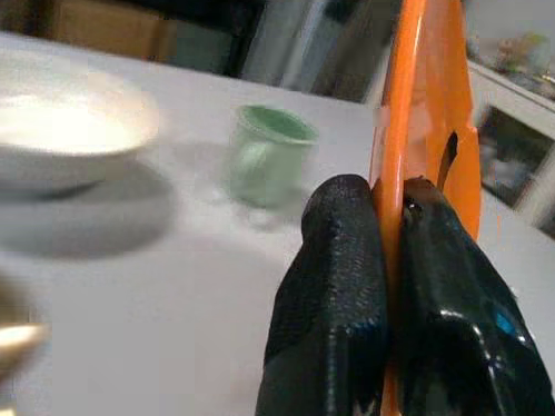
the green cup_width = 72 mm.
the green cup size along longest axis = 111 mm.
